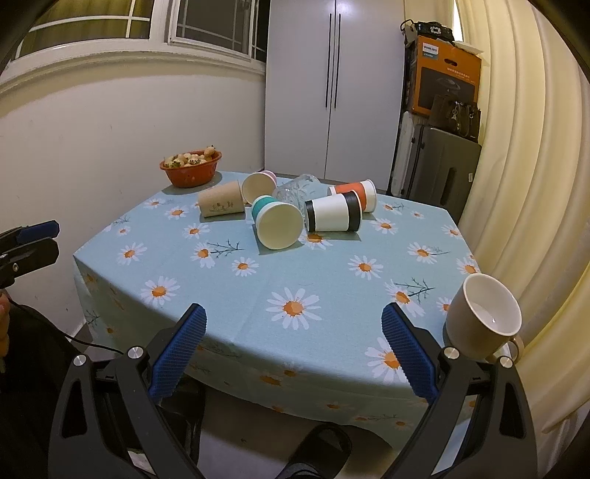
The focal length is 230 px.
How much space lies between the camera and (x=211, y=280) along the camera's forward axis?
0.297m

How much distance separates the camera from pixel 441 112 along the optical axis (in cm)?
85.6

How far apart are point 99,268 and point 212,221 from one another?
244mm

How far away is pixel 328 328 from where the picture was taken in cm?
24.2

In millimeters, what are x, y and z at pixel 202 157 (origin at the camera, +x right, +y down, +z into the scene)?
(-270, -265, 609)

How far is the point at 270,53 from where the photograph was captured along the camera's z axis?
48.95 inches

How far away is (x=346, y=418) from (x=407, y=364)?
0.957 feet

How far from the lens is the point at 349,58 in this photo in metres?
1.140

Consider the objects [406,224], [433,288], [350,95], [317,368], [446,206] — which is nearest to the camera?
[317,368]

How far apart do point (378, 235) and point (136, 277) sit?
1.391 ft

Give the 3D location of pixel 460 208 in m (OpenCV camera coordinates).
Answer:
(0.961, -0.208, 1.018)

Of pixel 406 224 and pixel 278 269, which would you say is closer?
pixel 278 269

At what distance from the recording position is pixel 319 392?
223 millimetres

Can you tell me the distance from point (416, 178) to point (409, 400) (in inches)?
47.00

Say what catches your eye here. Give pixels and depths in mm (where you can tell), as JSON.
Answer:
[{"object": "red bowl", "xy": [190, 171], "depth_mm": 521}, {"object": "mug", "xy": [483, 321]}, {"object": "teal cup", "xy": [277, 221], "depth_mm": 337}]

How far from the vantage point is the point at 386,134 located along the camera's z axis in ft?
4.547

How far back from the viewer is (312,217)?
1.224 ft

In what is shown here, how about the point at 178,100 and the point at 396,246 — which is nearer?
the point at 396,246
